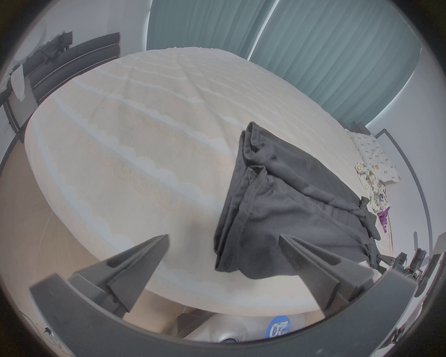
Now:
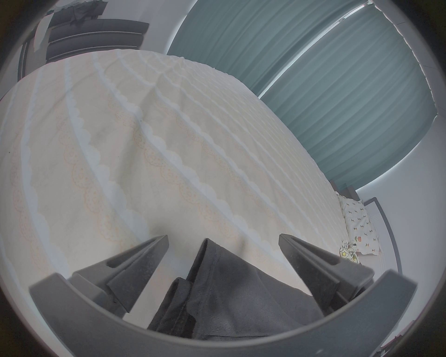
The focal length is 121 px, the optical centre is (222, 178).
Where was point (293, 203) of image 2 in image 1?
[295, 119]
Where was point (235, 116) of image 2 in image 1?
[236, 75]
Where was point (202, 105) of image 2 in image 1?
[214, 73]
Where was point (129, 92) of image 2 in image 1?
[171, 73]
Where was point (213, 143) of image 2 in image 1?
[232, 89]
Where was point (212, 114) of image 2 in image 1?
[222, 76]
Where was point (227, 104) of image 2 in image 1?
[227, 70]
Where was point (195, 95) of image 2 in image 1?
[205, 68]
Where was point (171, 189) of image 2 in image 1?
[223, 104]
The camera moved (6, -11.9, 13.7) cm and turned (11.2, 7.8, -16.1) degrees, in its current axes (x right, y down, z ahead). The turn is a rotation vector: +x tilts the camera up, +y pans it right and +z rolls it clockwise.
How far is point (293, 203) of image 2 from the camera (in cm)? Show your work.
Match in image 1: (295, 119)
Lens distortion: too large to triangulate
Depth ~ 26.5 cm
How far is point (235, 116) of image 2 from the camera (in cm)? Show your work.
Match in image 1: (236, 75)
Lens distortion: too large to triangulate
Depth ~ 33.0 cm
